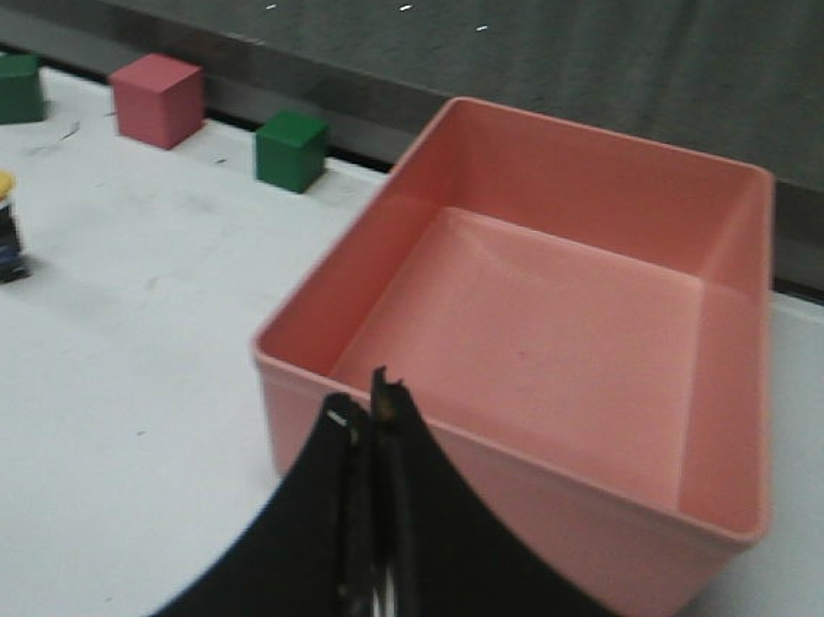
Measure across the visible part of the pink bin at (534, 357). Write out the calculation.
True span ~ 23.8 cm
Edge pixels: (291, 296), (767, 409)
Span in the image = sqrt((767 - 291)**2 + (409 - 296)**2) = 489 px
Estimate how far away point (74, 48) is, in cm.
76.8
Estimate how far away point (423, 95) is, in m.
0.59
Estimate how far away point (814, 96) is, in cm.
61.0
